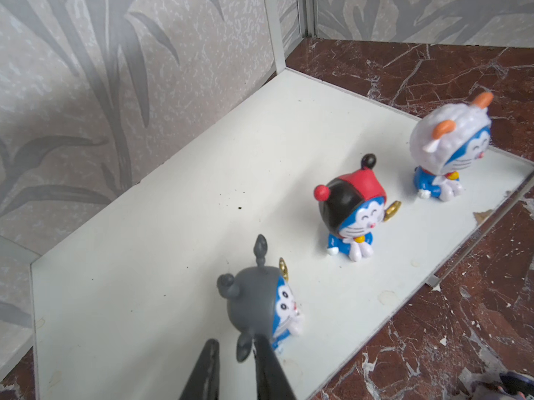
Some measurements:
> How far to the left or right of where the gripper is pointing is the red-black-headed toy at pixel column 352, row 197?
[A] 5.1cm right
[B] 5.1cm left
[A] 5.1cm right
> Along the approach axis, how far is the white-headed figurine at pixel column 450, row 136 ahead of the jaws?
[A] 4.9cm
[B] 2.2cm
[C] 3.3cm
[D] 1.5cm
[A] 4.9cm
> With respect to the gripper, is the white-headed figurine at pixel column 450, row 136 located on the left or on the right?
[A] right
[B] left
[A] right
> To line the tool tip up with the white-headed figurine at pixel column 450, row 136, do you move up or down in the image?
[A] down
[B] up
[B] up
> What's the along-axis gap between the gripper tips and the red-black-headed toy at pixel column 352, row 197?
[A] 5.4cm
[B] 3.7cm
[B] 3.7cm
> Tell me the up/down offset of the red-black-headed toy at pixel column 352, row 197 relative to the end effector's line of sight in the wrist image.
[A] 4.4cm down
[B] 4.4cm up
[B] 4.4cm up
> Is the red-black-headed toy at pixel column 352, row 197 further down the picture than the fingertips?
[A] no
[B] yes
[A] no
